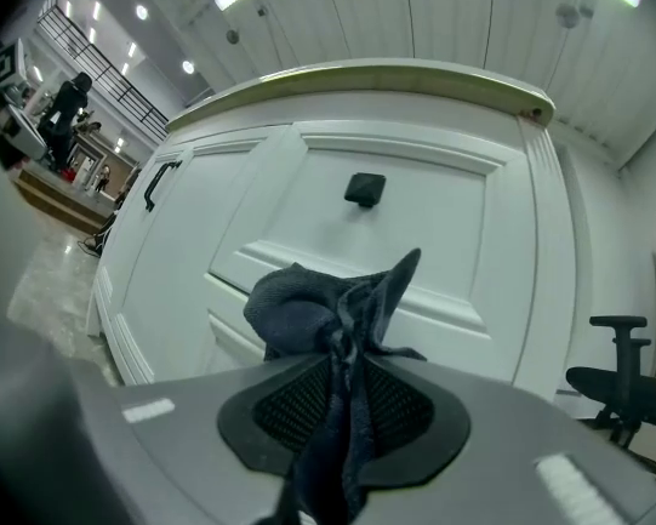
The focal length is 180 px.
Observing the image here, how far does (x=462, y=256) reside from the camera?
115 millimetres

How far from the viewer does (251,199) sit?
0.189 m

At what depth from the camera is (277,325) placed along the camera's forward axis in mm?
111

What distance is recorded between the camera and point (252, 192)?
192 millimetres

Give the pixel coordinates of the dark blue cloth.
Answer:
[319,303]

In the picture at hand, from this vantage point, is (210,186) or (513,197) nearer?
(513,197)

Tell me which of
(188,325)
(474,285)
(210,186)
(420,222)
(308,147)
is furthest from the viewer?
(210,186)

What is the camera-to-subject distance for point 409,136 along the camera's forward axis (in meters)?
0.152

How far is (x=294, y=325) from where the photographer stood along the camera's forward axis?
0.109 meters

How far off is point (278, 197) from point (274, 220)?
2.6 cm

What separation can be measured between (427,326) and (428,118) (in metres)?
0.222

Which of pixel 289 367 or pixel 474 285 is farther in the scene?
pixel 474 285

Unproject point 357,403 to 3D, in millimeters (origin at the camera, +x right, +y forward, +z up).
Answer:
(16, 93, -85)

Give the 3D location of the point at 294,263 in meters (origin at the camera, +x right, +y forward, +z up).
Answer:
(-0.028, 0.149, -0.001)

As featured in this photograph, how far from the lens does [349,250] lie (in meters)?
0.143

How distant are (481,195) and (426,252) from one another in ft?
0.255

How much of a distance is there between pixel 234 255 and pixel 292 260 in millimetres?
66

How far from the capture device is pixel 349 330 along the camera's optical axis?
0.101m
